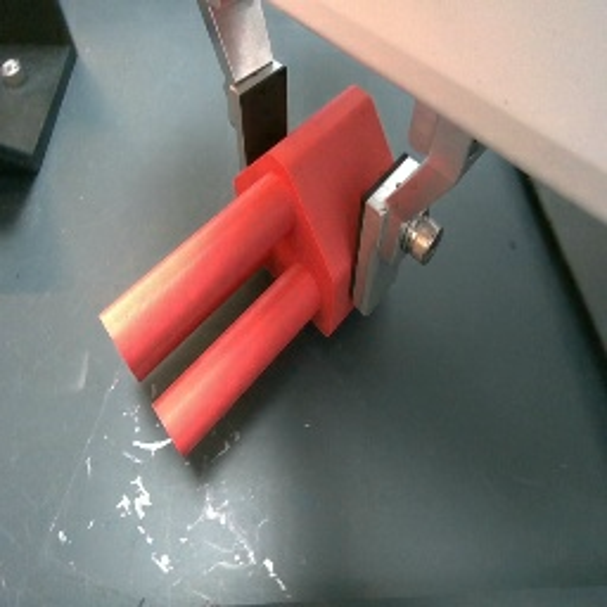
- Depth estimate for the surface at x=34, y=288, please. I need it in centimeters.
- Depth: 15.7 centimeters.
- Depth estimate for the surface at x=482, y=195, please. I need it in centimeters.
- Depth: 19.0 centimeters.
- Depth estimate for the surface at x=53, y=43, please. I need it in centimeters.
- Depth: 21.4 centimeters.
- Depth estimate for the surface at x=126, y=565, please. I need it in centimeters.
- Depth: 11.7 centimeters.
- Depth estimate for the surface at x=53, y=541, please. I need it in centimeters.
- Depth: 11.9 centimeters.
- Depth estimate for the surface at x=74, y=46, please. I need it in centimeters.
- Depth: 22.0 centimeters.
